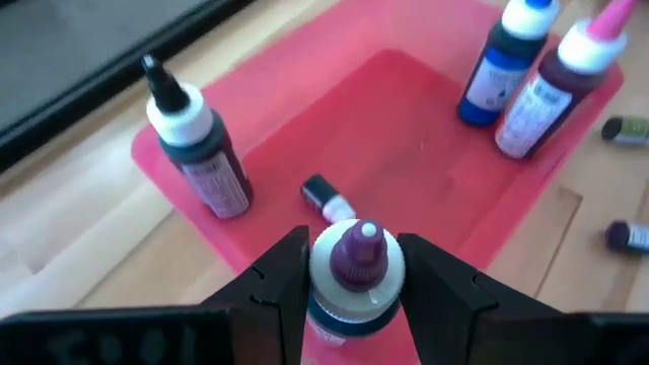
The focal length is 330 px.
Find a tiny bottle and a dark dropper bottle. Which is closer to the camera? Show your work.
Tiny bottle: pixel (330, 199), depth: about 22.4 cm
Dark dropper bottle: pixel (354, 266), depth: about 8.3 cm
Comparison: 8.3 < 22.4
Answer: dark dropper bottle
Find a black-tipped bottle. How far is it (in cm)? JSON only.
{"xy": [201, 152], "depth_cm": 16.9}
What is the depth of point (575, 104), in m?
0.198
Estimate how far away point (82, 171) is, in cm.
25.9
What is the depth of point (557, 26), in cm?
36.2
